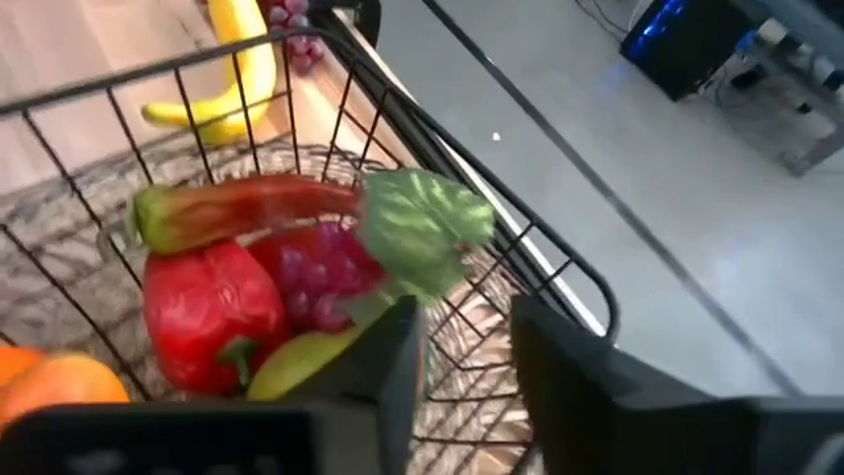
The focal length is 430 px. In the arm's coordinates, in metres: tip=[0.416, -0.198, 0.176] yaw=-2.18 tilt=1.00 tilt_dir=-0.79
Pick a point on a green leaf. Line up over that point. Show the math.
Green leaf: pixel (422, 231)
Spot straight below the gripper: (370, 435)
Gap right in the picture ≈ -0.009 m, ignoring height (the point only appears right of the landing spot because of the viewpoint)
Gap up in the picture ≈ 0.033 m
Picture right, in the arm's axes = (cos(yaw), sin(yaw)) = (cos(-2.18), sin(-2.18)) = (-0.572, -0.820)
Picture up, in the arm's axes = (-sin(yaw), cos(yaw)) = (0.820, -0.572)
Move = gap right × picture right + gap up × picture up = -0.009 × (-0.572, -0.820) + 0.033 × (0.820, -0.572) = (0.032, -0.011) m
New position = tip + move = (0.416, -0.198) + (0.032, -0.011) = (0.448, -0.209) m
Length of the move = √(0.032² + (-0.011)²) = 0.034 m
Lined up before moving (within 0.02 m)? 0.034 ≥ 0.02, so no
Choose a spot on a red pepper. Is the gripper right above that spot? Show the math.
Red pepper: pixel (211, 310)
Spot straight below the gripper: (370, 435)
Gap right in the picture ≈ -0.086 m
Gap up in the picture ≈ 0.036 m
Picture right, in the arm's axes = (cos(yaw), sin(yaw)) = (cos(-2.18), sin(-2.18)) = (-0.572, -0.820)
Picture up, in the arm's axes = (-sin(yaw), cos(yaw)) = (0.820, -0.572)
Move = gap right × picture right + gap up × picture up = -0.086 × (-0.572, -0.820) + 0.036 × (0.820, -0.572) = (0.079, 0.050) m
New position = tip + move = (0.416, -0.198) + (0.079, 0.050) = (0.495, -0.148) m
Length of the move = √(0.079² + 0.050²) = 0.093 m
Lined up (within 0.02 m)? 0.093 ≥ 0.02, so no
